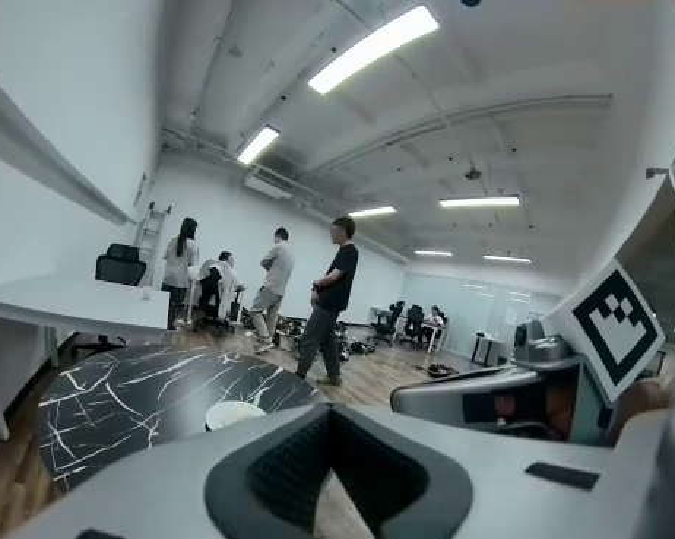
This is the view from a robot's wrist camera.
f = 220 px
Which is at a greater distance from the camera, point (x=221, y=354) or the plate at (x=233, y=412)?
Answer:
Point (x=221, y=354).
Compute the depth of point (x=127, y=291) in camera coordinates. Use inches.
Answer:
Around 44.9 in.
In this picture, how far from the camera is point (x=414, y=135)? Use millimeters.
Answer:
Around 2856 mm.
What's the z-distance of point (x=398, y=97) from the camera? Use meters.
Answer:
Around 2.323 m.
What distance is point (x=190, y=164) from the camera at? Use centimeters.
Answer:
Around 367.5 cm.
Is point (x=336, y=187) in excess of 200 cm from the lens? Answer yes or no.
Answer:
Yes.
